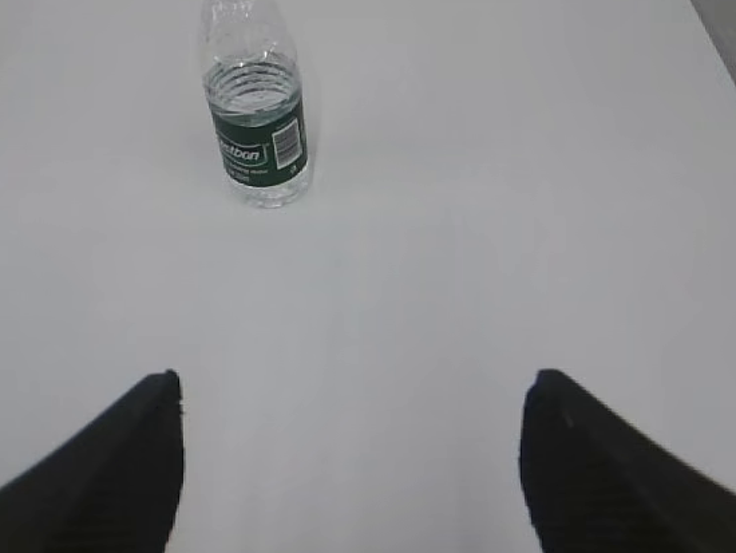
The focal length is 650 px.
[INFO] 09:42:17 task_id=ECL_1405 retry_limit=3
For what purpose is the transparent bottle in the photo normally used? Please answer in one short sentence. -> It is normally used to hold a drink.
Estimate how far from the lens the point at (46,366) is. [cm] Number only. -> 37.7
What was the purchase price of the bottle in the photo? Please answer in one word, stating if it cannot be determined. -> Indeterminable
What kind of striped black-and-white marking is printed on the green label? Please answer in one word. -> Barcode
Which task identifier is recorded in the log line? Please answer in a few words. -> ECL_1405
